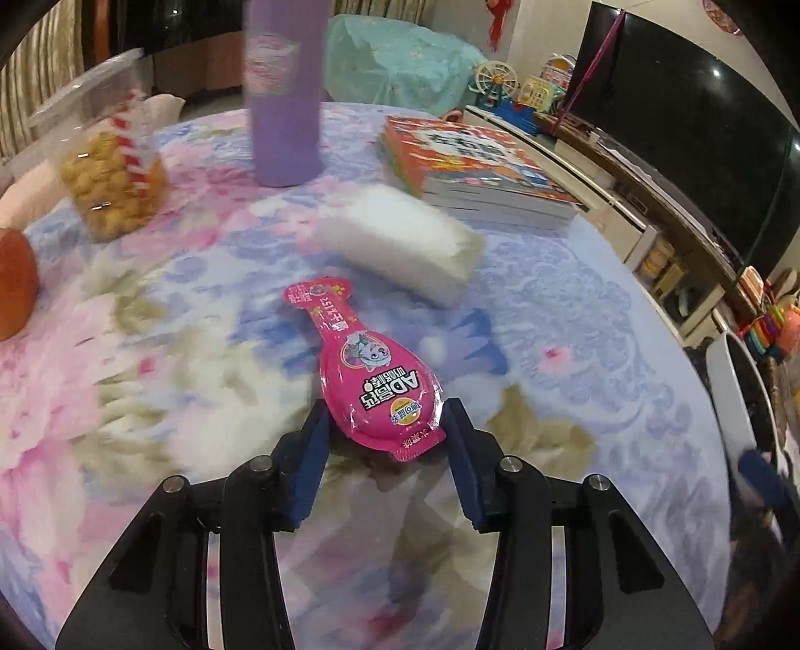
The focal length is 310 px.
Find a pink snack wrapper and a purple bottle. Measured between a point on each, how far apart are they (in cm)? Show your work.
Pink snack wrapper: at (370, 370), depth ≈ 11.9 cm
Purple bottle: at (285, 100), depth ≈ 16.9 cm
Gap in the image plane ≈ 19.1 cm
Depth gap = 16.9 - 11.9 = 5.0 cm
Total distance = √(gap in the image plane² + depth gap²) = √(19.1² + 5.0²) = 19.7 cm
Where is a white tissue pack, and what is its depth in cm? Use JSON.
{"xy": [400, 240], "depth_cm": 15.2}
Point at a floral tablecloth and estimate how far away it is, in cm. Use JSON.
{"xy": [550, 310], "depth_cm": 17.8}
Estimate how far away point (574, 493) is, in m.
0.064
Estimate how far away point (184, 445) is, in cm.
10.1
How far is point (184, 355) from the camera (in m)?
0.126
